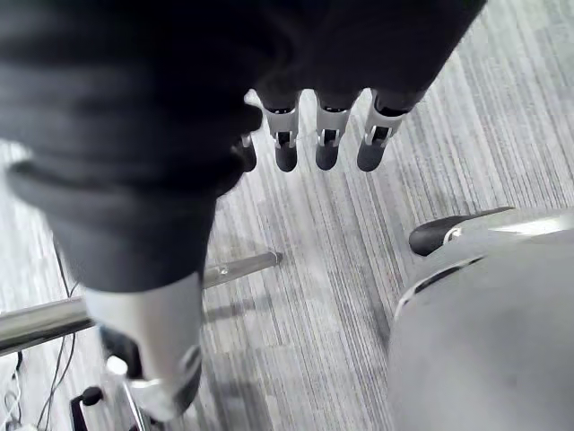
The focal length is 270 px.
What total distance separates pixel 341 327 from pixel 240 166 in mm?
581

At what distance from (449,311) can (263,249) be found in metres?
0.518

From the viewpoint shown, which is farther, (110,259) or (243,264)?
(243,264)

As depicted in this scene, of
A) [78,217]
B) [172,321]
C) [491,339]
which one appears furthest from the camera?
[491,339]

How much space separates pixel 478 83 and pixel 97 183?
624 millimetres

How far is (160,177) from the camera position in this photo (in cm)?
5.1

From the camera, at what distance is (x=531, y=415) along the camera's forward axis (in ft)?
0.244

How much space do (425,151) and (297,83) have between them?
20.05 inches

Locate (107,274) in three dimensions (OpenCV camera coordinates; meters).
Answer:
(-0.038, 0.011, 0.060)

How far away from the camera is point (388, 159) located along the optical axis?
0.526 m

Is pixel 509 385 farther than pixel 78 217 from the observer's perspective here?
Yes

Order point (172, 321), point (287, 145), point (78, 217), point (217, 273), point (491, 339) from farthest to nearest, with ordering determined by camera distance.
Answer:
point (217, 273) > point (287, 145) > point (491, 339) > point (172, 321) > point (78, 217)

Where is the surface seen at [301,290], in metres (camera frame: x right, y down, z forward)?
(0.049, 0.145, 0.603)

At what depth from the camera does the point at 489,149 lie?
0.474 metres

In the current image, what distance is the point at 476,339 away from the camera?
0.102 meters

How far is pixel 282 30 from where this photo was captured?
55 millimetres

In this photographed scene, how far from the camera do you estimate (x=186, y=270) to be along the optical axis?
6.8 cm

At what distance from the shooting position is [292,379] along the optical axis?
62.7cm

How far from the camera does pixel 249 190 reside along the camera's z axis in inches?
24.83

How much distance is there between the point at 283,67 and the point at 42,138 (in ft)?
0.166

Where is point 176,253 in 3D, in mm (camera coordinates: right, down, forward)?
(-24, 7, 63)

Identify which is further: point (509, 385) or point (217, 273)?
point (217, 273)

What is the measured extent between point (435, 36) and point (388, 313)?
55.2 cm
